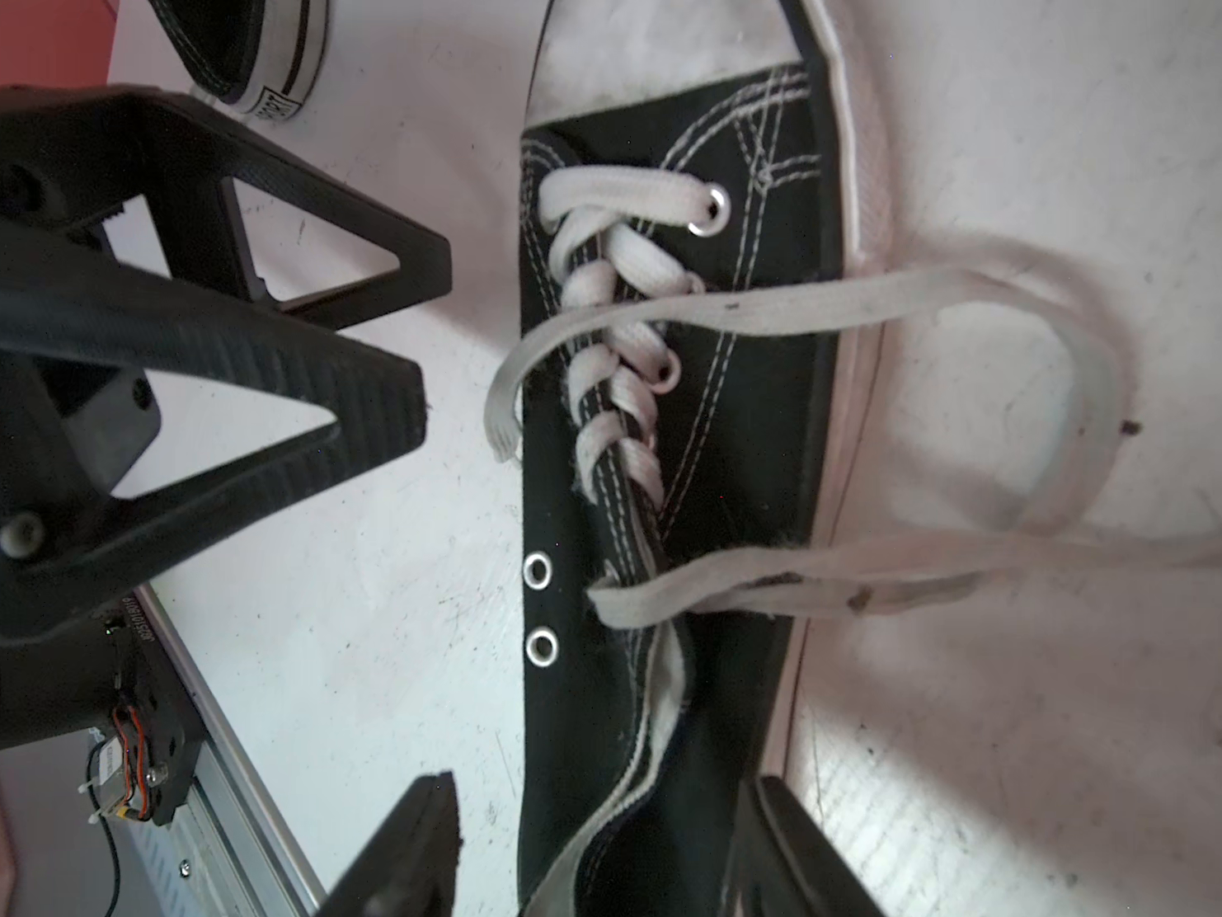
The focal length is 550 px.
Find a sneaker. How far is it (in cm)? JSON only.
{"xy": [708, 297], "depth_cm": 12.1}
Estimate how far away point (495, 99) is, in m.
0.193
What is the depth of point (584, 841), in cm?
13.7
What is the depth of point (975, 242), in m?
0.115
